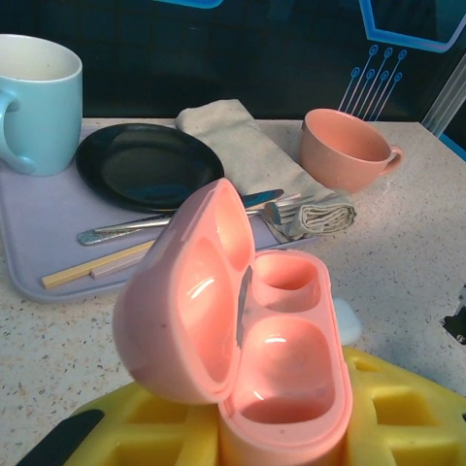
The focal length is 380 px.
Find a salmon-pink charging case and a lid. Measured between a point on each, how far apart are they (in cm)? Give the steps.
Salmon-pink charging case: pixel (224, 324), depth ≈ 7.0 cm
Lid: pixel (175, 322), depth ≈ 5.0 cm
Gap in the image plane ≈ 0.6 cm
Depth gap = 7.0 − 5.0 = 2.0 cm
Straight-line distance = √(gap in the image plane² + depth gap²) = √(0.6² + 2.0²) = 2.1 cm
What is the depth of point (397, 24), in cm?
59.9
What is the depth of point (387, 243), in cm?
46.6
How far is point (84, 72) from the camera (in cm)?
42.5
